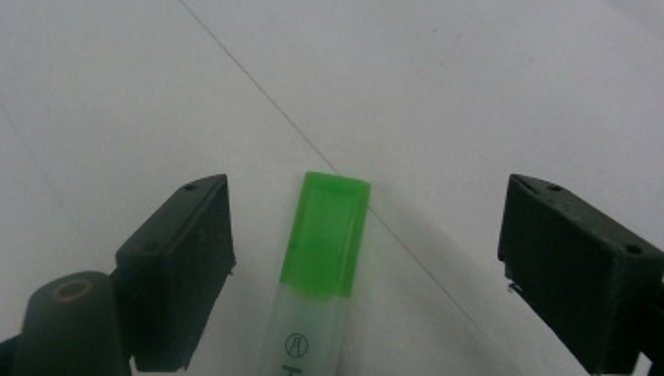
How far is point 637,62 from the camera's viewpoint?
0.501ft

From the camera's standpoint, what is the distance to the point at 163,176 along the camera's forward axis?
0.160 m

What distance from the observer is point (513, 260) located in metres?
0.095

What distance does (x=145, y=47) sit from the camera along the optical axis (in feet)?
0.579

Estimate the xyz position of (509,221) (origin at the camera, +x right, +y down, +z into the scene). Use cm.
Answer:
(4.2, 0.8, 9.6)

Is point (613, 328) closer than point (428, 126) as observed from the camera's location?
Yes

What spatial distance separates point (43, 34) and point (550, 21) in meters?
0.225

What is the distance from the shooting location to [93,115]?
0.170m

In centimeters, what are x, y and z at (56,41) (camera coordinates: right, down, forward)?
(-12.7, -6.8, 18.2)

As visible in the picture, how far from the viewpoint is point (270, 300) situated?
5.66 inches

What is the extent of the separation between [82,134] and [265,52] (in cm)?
8.5

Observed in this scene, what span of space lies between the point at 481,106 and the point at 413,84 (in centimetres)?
2.8

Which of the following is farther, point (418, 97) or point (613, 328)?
point (418, 97)

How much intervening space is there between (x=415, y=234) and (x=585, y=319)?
2.90 inches

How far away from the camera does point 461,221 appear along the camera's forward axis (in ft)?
0.473

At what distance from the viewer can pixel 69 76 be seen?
0.176m

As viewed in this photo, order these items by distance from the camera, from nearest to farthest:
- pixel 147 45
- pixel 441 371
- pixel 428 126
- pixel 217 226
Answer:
pixel 217 226 < pixel 441 371 < pixel 428 126 < pixel 147 45

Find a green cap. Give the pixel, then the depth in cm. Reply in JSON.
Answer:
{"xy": [326, 234], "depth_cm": 13.3}
